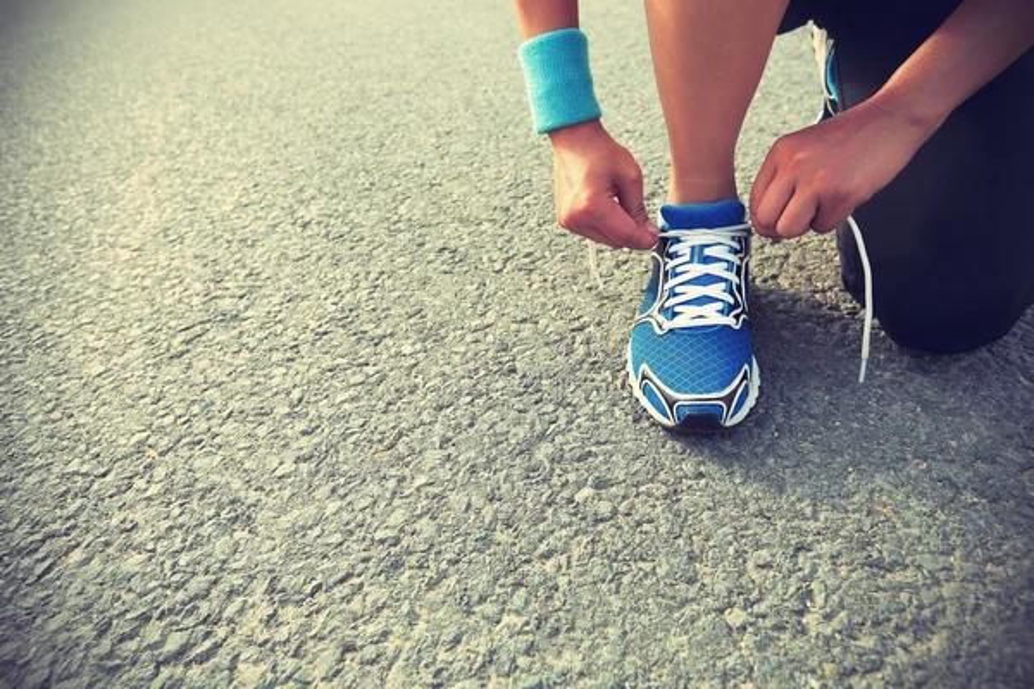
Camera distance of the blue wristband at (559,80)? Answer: Approximately 79.8 cm.
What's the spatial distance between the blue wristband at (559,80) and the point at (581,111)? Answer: Best guess: 3.2 cm.
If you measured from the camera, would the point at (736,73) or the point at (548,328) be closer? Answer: That's the point at (736,73).
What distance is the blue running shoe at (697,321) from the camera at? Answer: Around 80.4 cm.
